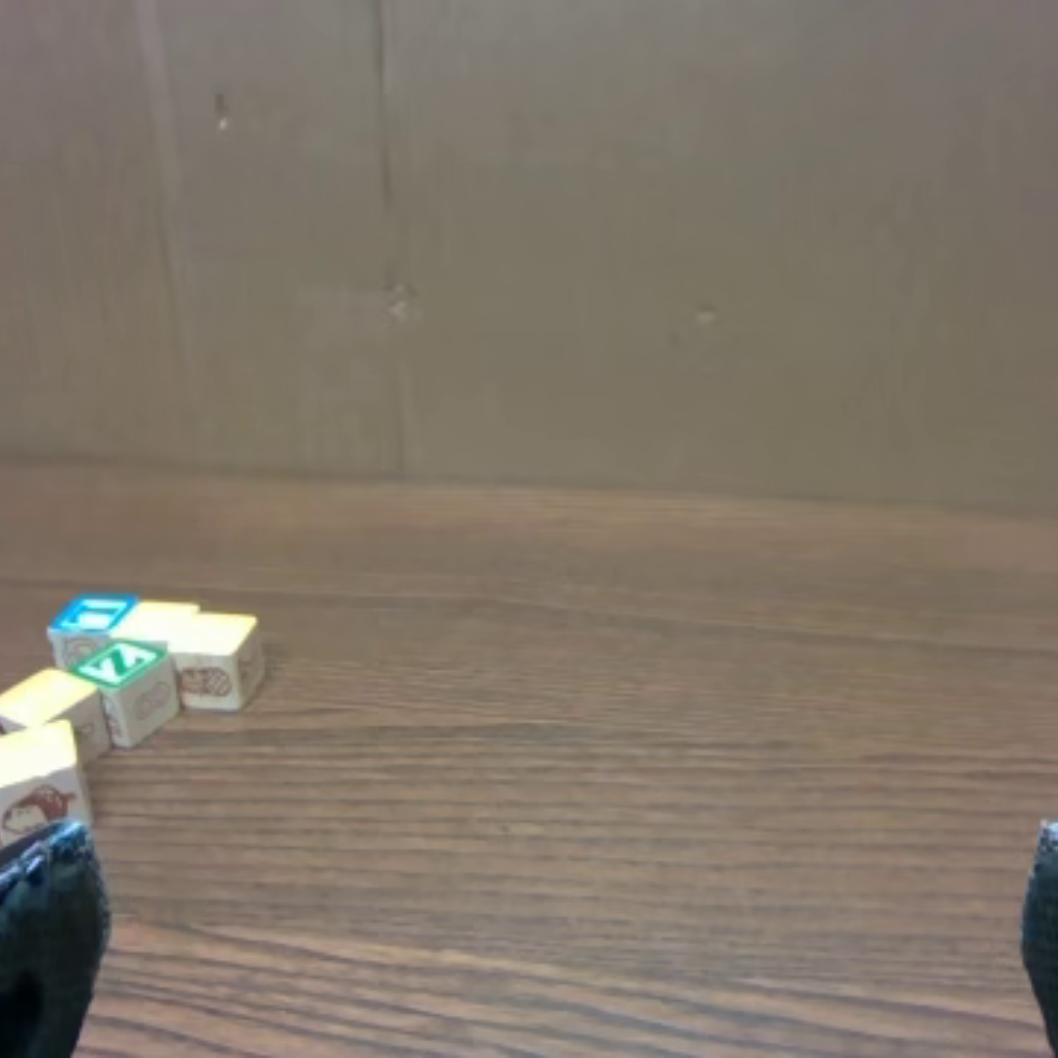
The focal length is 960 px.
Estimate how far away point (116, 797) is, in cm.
36.5
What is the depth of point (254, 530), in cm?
57.6
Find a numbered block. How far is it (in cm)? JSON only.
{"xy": [27, 768], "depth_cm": 33.5}
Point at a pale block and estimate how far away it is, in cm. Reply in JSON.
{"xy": [54, 695], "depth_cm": 37.3}
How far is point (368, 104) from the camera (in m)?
0.55
